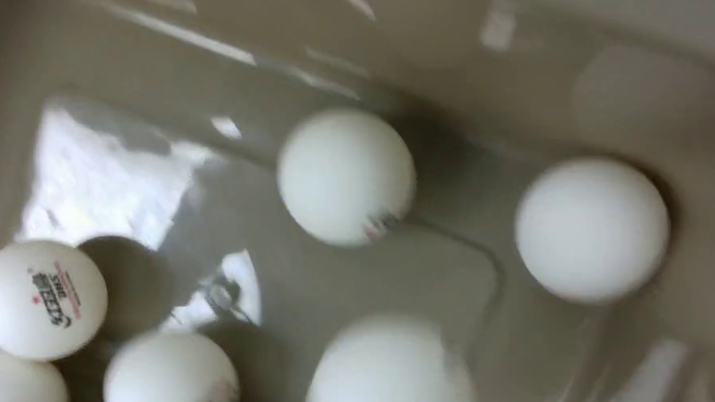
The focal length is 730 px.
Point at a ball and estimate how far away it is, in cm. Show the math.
Location: (347, 176)
Edge pixels: (299, 125), (390, 224)
Apparent span = sqrt((390 - 299)**2 + (224 - 125)**2) = 134 px
True span ~ 3.8 cm
Distance = focal length * true span / apparent span = 730 * 3.8 / 134 = 20.7 cm
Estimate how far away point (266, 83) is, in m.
0.25
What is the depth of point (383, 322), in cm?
24.1
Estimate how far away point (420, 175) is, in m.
0.24
